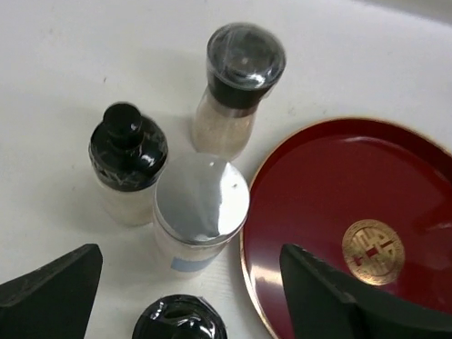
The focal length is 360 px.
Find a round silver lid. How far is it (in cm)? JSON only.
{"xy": [202, 194], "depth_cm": 22.0}
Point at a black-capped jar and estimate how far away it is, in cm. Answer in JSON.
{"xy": [127, 149], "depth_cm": 24.9}
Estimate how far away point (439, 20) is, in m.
0.51
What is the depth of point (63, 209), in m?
0.35
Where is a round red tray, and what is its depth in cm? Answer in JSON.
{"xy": [359, 192], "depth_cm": 39.6}
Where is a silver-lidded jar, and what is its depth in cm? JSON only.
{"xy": [246, 57], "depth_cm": 27.2}
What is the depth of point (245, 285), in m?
0.35
